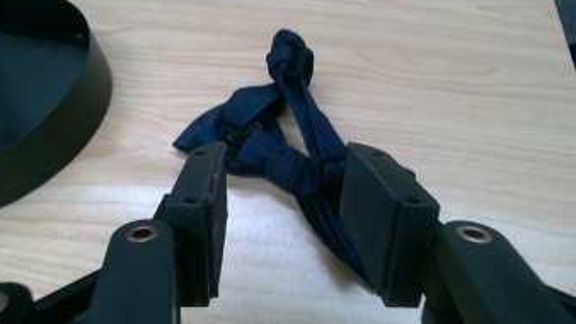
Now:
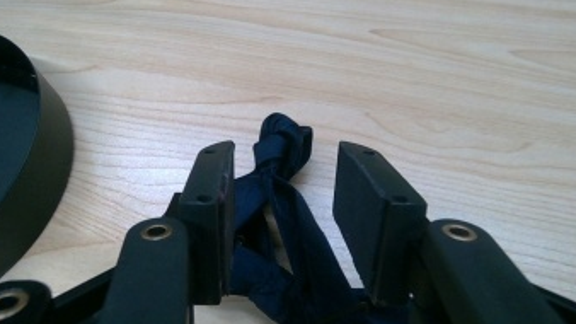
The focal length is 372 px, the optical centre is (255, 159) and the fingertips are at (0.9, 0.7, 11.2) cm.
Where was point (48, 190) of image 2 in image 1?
[90, 114]
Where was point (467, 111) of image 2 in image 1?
[443, 49]
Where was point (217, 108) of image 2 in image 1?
[232, 53]
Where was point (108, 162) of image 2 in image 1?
[141, 94]
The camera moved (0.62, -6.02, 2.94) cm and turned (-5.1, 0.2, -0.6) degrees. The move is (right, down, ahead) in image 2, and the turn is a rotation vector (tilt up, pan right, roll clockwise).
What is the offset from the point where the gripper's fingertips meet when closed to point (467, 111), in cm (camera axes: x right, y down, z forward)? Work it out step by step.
Match in image 1: (443, 49)
Lens distortion: small
Corrected for the turn = (443, 49) rotated by (5.1, -0.2, 0.6) degrees = (448, 14)
Parallax in y = 14 − 111 = -97 px
Pixels from centre = 14 − 159 = -145 px
Depth = (focal length × move down − pixels from centre × move ahead) / parallax = (372 × (-6.02) − (-145) × 2.94) / (-97) = (-2239.44 − (-426.3)) / (-97) = -1813.14 / (-97) = 18.7 cm
Right of the camera = (x − centre x) × depth / focal length = (467 − 255) × 18.7 / 372 = 10.7 cm
Down from the camera = (y − centre y) × depth / focal length = (111 − 159) × 18.7 / 372 = -2.4 cm
From the fingertips = (right, down, depth) − fingertips = (10.7, -2.4, 18.7) − (0.9, 0.7, 11.2) = (9.8, -3.1, 7.5) cm
If I closed now, would that point be between the fingertips? no
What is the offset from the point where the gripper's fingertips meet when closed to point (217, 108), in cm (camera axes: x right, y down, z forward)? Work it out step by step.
Match in image 1: (232, 53)
Lens distortion: small
Corrected for the turn = (232, 53) rotated by (5.1, -0.2, 0.6) degrees = (231, 16)
Parallax in y = 16 − 108 = -92 px
Pixels from centre = 16 − 159 = -143 px
Depth = (focal length × move down − pixels from centre × move ahead) / parallax = (372 × (-6.02) − (-143) × 2.94) / (-92) = (-2239.44 − (-420.42)) / (-92) = -1819.02 / (-92) = 19.8 cm
Right of the camera = (x − centre x) × depth / focal length = (217 − 255) × 19.8 / 372 = -2.0 cm
Down from the camera = (y − centre y) × depth / focal length = (108 − 159) × 19.8 / 372 = -2.7 cm
From the fingertips = (right, down, depth) − fingertips = (-2.0, -2.7, 19.8) − (0.9, 0.7, 11.2) = (-2.9, -3.4, 8.6) cm
If I closed now, would that point be between the fingertips? no
